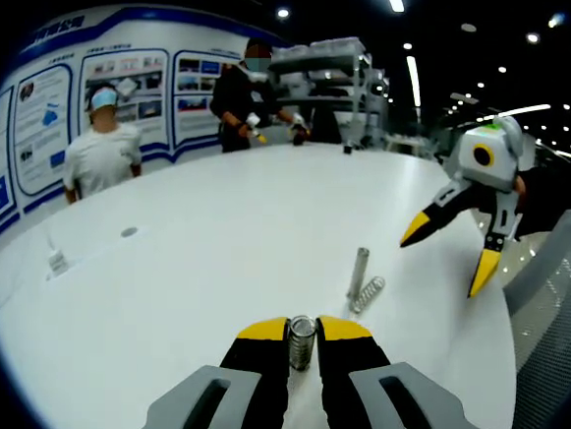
- How far from the camera would you say the spot at pixel (x=272, y=246) is in feet? Tell me briefly.
- The camera is 1.0 ft from the spot at pixel (x=272, y=246).
- How far into the scene is the spot at pixel (x=334, y=45), counting from the camera in feet? Tell me briefly.
- 5.8 ft.
- Depth reading at the spot at pixel (x=240, y=149) in feet? Tell me briefly.
- Its depth is about 4.5 ft.
- Estimate the camera's range to the spot at pixel (x=206, y=185). Give it in feet. Tell me briefly.
- The depth is 1.9 ft.
- Compare the depth of the spot at pixel (x=149, y=157) and the spot at pixel (x=368, y=123); which is closer to the camera? Tell me briefly.
- the spot at pixel (x=149, y=157)
- What distance separates the spot at pixel (x=262, y=161) from the camera in feet? Tell me briefly.
- That's 2.8 ft.
- how far is it the spot at pixel (x=262, y=161) to the spot at pixel (x=149, y=157)
Give it in feet. Tell me briefly.
- It's about 5.1 ft.
